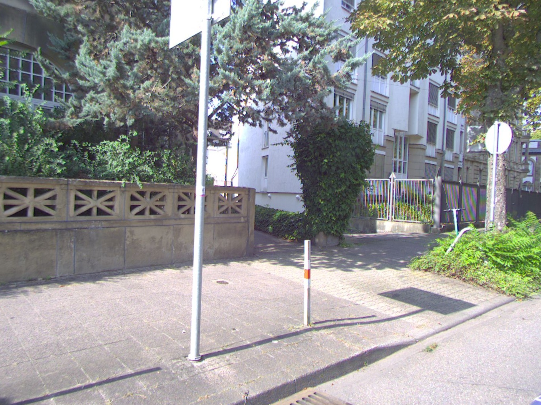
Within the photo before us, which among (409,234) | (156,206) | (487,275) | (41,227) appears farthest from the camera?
(409,234)

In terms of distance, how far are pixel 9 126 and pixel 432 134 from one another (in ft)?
99.0

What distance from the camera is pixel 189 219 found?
23.3 ft

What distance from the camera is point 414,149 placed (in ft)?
95.4

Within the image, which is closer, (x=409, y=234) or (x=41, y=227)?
(x=41, y=227)

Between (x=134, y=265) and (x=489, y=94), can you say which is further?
(x=489, y=94)

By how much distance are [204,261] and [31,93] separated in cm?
387

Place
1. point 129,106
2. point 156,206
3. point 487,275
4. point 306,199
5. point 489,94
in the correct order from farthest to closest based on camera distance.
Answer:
point 306,199 > point 489,94 > point 487,275 > point 156,206 > point 129,106

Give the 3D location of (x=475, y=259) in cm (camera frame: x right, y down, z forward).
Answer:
(374, 102, 777)

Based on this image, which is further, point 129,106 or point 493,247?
point 493,247

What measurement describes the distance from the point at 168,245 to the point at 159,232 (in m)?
0.28

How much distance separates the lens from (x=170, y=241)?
22.4 feet

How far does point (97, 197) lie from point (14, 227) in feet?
4.04

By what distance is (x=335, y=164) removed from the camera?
959 cm

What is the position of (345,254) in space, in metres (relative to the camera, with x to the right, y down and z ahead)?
(1.70, 1.14, 9.33)

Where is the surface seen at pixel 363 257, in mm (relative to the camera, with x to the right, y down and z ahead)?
(2057, 1173, 9131)

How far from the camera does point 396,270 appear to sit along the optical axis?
25.8ft

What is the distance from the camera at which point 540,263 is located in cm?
795

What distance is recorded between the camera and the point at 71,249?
5.53 metres

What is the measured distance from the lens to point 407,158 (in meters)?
29.2

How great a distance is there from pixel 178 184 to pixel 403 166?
2423 cm

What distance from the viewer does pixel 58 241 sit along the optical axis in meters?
5.36

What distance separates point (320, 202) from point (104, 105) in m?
5.67
